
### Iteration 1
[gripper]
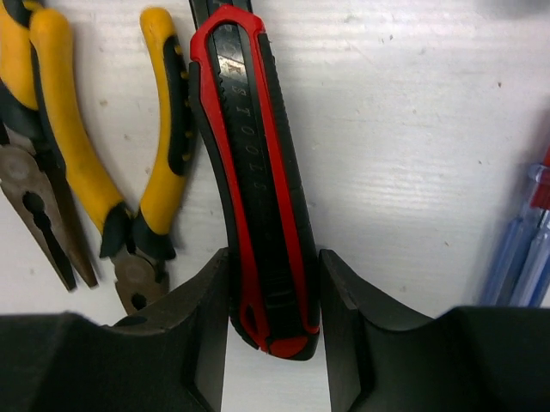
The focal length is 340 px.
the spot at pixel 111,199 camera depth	5 inches.

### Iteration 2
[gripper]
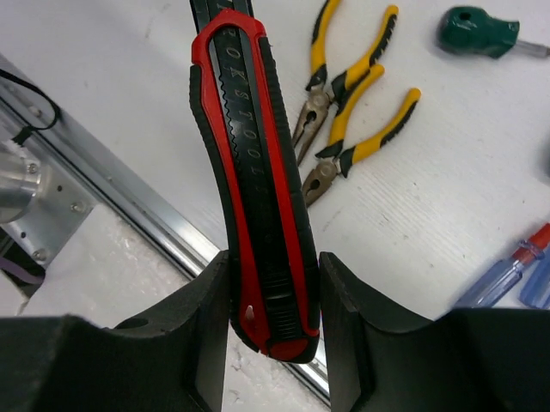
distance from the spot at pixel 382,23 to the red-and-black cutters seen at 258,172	10 inches.
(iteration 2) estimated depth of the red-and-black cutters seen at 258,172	5 inches.
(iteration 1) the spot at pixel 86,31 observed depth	5 inches.
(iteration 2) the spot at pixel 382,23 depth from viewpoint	12 inches.
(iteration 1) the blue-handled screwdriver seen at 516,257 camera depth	5 inches.
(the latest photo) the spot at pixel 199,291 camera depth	4 inches.
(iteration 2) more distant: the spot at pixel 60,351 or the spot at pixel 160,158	The spot at pixel 160,158.
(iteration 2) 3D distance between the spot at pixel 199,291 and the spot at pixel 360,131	10 inches.
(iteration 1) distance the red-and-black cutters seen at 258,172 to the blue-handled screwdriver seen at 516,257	4 inches.
